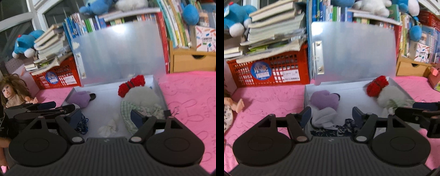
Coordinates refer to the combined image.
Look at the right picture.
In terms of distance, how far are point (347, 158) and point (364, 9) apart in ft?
1.406

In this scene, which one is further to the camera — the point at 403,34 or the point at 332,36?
the point at 403,34

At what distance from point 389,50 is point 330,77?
24.7cm

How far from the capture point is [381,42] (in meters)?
0.310

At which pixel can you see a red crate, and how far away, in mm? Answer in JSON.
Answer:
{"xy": [268, 70], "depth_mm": 309}

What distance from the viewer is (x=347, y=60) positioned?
308mm

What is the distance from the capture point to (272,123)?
0.074 meters

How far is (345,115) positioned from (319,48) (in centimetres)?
19.6

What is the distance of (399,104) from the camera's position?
0.194 m

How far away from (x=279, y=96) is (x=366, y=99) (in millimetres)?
265

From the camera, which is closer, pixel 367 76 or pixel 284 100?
pixel 284 100

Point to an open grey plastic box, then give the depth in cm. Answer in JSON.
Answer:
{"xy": [353, 94], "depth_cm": 29.2}

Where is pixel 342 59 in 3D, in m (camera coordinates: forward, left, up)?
(0.303, -0.030, 0.078)

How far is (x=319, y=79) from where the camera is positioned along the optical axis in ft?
0.984

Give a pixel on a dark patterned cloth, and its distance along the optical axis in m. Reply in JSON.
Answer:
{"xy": [332, 131], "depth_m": 0.165}

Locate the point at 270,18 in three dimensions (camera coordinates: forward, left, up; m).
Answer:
(0.213, 0.187, 0.201)

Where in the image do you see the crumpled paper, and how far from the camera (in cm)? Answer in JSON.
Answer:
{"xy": [323, 118], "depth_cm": 18.3}

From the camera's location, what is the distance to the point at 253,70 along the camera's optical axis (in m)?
0.298

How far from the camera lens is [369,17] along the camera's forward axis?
279 mm

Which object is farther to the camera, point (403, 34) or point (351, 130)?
point (403, 34)

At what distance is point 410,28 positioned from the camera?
1.055 ft
